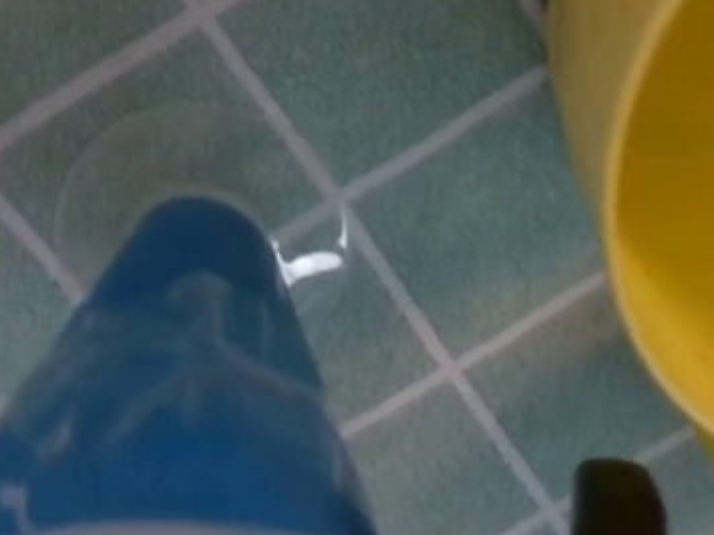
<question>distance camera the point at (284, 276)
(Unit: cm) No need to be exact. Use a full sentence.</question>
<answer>Relative to the camera, the point at (284, 276) sits at a depth of 22 cm.</answer>
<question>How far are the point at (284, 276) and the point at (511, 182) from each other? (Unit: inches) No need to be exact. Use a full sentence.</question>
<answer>A string stretched from the point at (284, 276) to the point at (511, 182) would measure 2 in.</answer>
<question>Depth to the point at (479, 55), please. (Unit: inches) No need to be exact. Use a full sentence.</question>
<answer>Measured from the camera, the point at (479, 55) is 8 in away.</answer>
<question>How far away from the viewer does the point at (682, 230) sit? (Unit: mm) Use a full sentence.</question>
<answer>From where the picture was taken, the point at (682, 230) is about 204 mm away.</answer>
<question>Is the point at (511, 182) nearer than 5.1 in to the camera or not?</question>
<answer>No</answer>
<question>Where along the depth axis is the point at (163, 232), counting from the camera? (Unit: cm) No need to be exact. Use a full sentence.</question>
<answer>The camera sees the point at (163, 232) at a depth of 20 cm.</answer>
